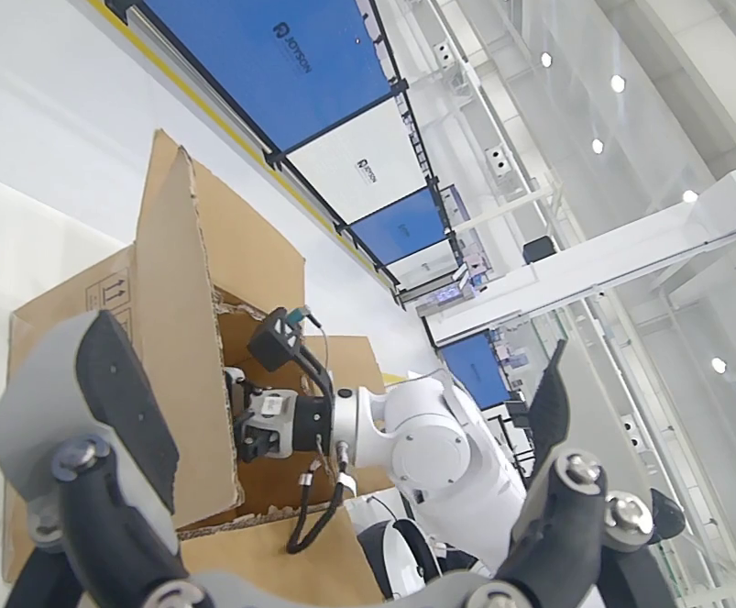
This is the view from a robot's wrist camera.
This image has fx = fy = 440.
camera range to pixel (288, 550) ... 0.4 metres
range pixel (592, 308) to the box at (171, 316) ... 9.5 metres
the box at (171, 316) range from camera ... 0.3 metres
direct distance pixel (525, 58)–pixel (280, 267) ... 10.4 metres
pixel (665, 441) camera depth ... 8.1 metres
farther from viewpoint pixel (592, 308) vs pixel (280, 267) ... Pixel (592, 308)
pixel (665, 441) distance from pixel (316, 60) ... 8.8 metres
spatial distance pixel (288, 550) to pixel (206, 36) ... 2.7 metres
